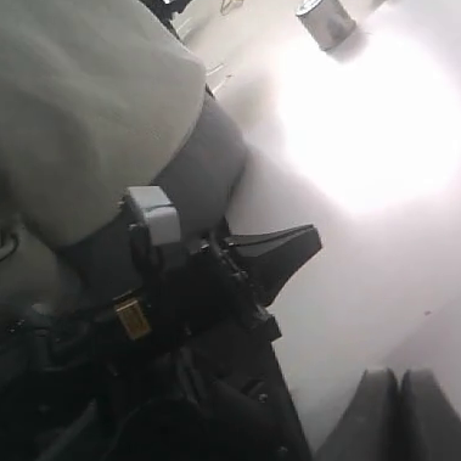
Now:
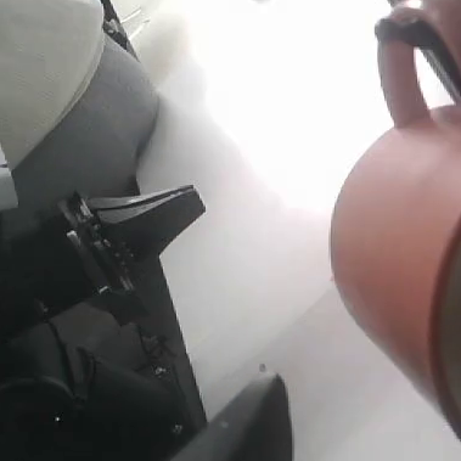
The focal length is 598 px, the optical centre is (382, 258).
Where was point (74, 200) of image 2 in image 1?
[209, 237]
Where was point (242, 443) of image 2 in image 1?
on the gripper
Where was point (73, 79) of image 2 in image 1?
[180, 129]
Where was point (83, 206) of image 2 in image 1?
[222, 242]
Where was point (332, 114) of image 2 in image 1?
[417, 163]
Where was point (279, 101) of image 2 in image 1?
[363, 150]
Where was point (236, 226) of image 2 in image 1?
[327, 265]
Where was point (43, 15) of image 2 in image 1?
[157, 72]
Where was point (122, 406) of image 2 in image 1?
[237, 426]
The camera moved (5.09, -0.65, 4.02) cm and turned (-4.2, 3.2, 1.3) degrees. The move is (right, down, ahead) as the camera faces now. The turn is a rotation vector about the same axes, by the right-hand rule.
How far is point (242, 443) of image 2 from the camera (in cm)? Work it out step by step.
Match in image 1: it moves with the camera, so can't triangulate
Estimated depth ≈ 8.9 cm
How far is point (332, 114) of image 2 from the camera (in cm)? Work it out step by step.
Match in image 1: (417, 163)
Lens distortion: small
Corrected for the turn = (417, 163) rotated by (4.2, -3.2, -1.3) degrees = (381, 117)
Disparity in x = 381 − 332 = 49 px
Pixels from centre = 381 − 382 = -1 px
Depth = (focal length × move right − pixels from centre × move ahead) ÷ disparity = (598 × 5.09 − (-1) × 4.02) ÷ 49 = (3043.82 − (-4.02)) ÷ 49 = 3047.84 ÷ 49 = 62.2 cm
